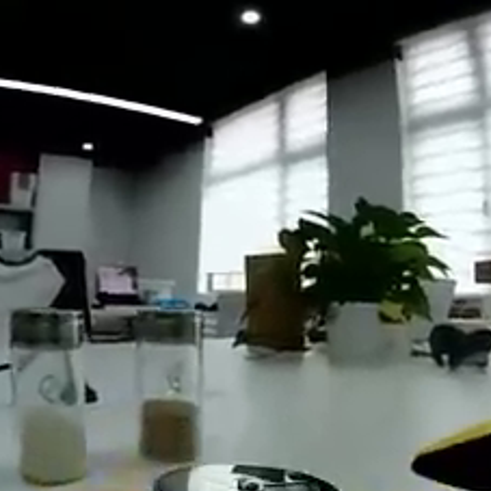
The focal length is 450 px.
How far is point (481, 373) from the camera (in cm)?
79.0
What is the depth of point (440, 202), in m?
2.510
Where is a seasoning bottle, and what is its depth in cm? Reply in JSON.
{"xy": [48, 370], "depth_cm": 27.9}
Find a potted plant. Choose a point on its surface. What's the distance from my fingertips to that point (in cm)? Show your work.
Where the fingertips would meet: at (235, 477), depth ≈ 12.4 cm
Potted plant: at (366, 264), depth ≈ 96.3 cm
Ahead = object depth - fingertip depth = 96.3 - 12.4 = 83.9 cm
Right of the fingertips ≈ 27.0 cm
Down from the fingertips ≈ -13.1 cm
Straight-line distance = √(ahead² + right² + down²) = √(83.9² + 27.0² + (-13.1)²) = 89.1 cm
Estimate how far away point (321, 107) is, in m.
3.300
